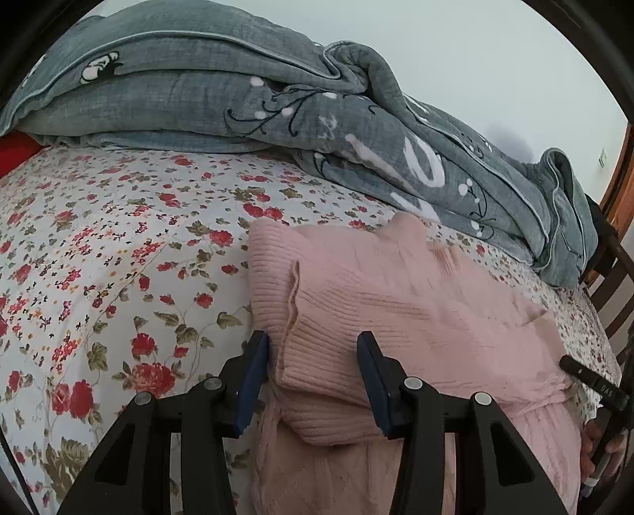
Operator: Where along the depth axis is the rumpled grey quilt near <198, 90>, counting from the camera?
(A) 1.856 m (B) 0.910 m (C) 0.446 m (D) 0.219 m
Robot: (D)
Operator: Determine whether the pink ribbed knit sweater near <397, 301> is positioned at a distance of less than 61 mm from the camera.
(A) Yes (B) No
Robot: (B)
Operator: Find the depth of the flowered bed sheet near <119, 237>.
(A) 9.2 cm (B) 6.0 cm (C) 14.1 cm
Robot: (C)
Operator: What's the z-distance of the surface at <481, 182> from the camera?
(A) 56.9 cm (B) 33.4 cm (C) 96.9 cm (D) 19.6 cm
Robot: (B)
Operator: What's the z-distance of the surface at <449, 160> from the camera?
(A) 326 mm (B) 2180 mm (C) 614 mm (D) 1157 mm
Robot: (A)
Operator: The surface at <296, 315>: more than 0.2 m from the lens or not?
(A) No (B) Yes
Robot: (A)
